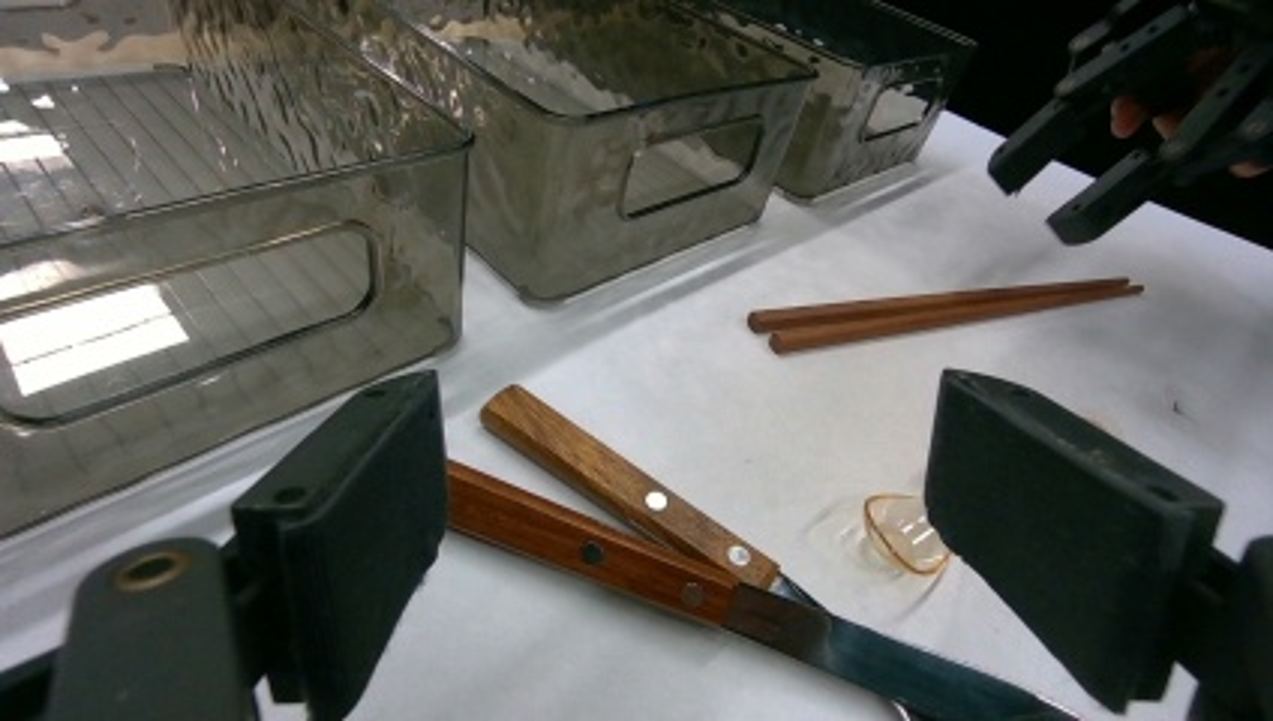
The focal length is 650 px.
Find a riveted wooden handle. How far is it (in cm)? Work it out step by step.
Pixel: (517, 416)
Edge pixels: (493, 400), (766, 585)
Size in the image = √((766 - 493)² + (585 - 400)²) = 330 px
Real size ≈ 9.5 cm
Distance = focal length × real size / size in the image = 650 × 9.5 / 330 = 18.7 cm
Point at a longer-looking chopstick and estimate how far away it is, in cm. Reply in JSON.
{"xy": [803, 337], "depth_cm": 26.3}
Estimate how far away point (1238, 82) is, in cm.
24.2
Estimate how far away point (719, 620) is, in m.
0.16
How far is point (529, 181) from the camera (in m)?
0.22
